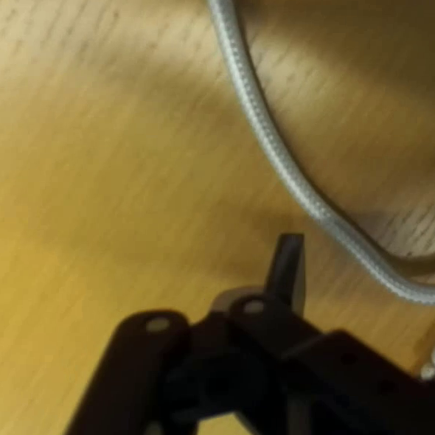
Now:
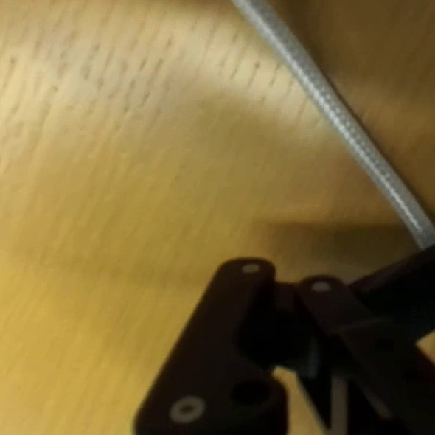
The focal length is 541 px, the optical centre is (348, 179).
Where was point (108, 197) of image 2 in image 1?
[189, 155]
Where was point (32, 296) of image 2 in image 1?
[102, 240]
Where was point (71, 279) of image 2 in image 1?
[142, 228]
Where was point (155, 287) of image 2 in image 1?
[221, 242]
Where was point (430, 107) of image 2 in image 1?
out of view
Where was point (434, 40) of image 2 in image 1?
out of view
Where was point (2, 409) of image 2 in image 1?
[57, 345]
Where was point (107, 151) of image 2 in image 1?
[194, 111]
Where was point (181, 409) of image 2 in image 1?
on the gripper
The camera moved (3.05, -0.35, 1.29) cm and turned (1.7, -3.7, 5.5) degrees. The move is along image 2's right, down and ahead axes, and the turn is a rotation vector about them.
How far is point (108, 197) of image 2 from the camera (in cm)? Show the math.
In image 1: (189, 155)
Lens distortion: small
Corrected for the turn = (189, 155) rotated by (-1.7, 3.7, -5.5) degrees = (226, 185)
Disparity in x = 226 - 108 = 118 px
Pixels from centre = 226 - 348 = -122 px
Depth = (focal length · move right - pixels from centre · move ahead) / disparity = (541 · 3.05 - (-122) · 1.29) / 118 = (1650.05 - (-157.38)) / 118 = 1807.43 / 118 = 15.3 cm
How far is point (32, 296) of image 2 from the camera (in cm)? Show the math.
In image 1: (102, 240)
Lens distortion: small
Corrected for the turn = (102, 240) rotated by (-1.7, 3.7, -5.5) degrees = (150, 276)
Disparity in x = 150 - 32 = 118 px
Pixels from centre = 150 - 348 = -198 px
Depth = (focal length · move right - pixels from centre · move ahead) / disparity = (541 · 3.05 - (-198) · 1.29) / 118 = (1650.05 - (-255.42)) / 118 = 1905.47 / 118 = 16.1 cm
